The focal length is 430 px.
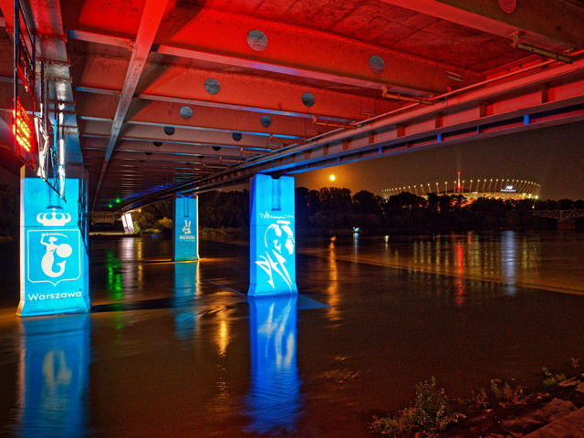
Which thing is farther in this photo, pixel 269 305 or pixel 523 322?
pixel 269 305

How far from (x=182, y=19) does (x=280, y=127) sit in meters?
5.68

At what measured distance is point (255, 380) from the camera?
22.2ft

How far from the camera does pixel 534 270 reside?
72.8 ft

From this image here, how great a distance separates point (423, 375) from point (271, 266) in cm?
857

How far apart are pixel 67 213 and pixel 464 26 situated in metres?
10.8

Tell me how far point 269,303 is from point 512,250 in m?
30.2

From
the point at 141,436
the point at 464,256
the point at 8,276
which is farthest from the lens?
the point at 464,256

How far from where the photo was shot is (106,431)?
16.6ft

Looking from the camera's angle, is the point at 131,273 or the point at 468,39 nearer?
the point at 468,39

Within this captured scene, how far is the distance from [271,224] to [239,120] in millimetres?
4481

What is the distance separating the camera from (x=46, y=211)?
11.8 meters

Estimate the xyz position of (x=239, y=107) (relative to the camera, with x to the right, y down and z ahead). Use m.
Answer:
(-1.10, -2.35, 9.07)

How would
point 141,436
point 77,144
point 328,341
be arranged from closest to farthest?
point 141,436
point 328,341
point 77,144

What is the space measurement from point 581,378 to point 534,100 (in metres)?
4.57

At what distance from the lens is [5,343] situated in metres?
9.16

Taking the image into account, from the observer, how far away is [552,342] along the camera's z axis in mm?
8726

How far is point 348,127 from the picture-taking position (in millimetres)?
10592

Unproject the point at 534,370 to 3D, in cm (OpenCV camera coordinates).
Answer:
(396, 248, 695)

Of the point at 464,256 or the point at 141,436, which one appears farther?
the point at 464,256

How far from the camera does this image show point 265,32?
270 inches

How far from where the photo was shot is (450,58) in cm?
808

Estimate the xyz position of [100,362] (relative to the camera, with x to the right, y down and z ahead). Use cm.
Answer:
(-342, 258, 778)
